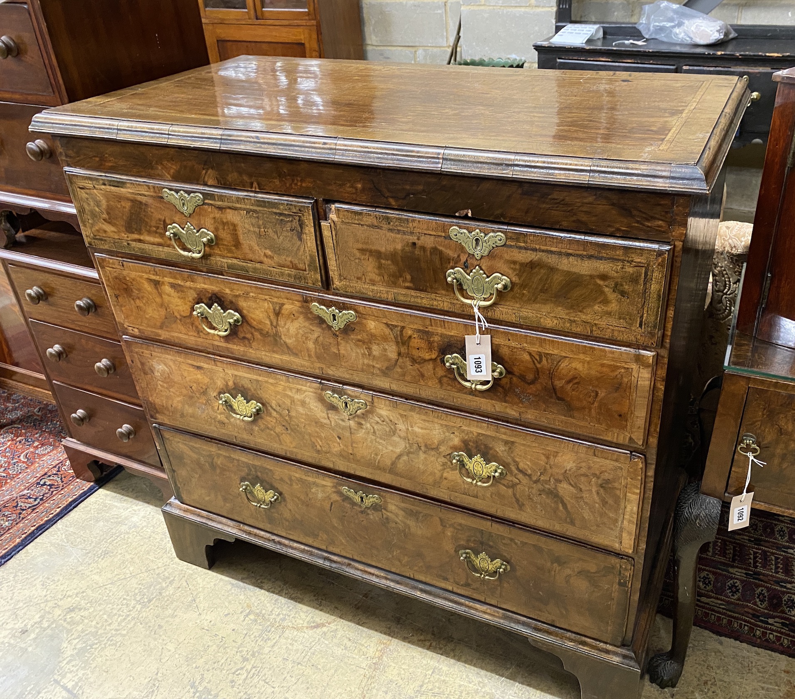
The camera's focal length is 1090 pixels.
**Question:** The surface at [333, 336]: more than 0.9 m from the lens or not?
[A] Yes [B] No
**Answer:** A

**Question:** the depth at the surface at [189, 238]?
[A] 1.01 m [B] 1.86 m
**Answer:** B

**Question:** How far is the carved wooden chair leg near [686, 565] from where the picture was taken?
[A] 0.30 m [B] 0.54 m [C] 1.00 m [D] 1.84 m
**Answer:** D

**Question:** The brass drawer handle near [474, 382] is how far from the chest of drawers top near [432, 117]?
[A] 0.43 m [B] 1.66 m [C] 0.84 m
**Answer:** A

**Question:** Work out which of the chest of drawers top near [432, 117] and the surface at [426, 564] is closer to the camera.
[A] the surface at [426, 564] [B] the chest of drawers top near [432, 117]
**Answer:** B

**Question:** Which one is closer up, the surface at [228, 465] or the brass drawer handle near [474, 382]?
[A] the surface at [228, 465] [B] the brass drawer handle near [474, 382]
**Answer:** B

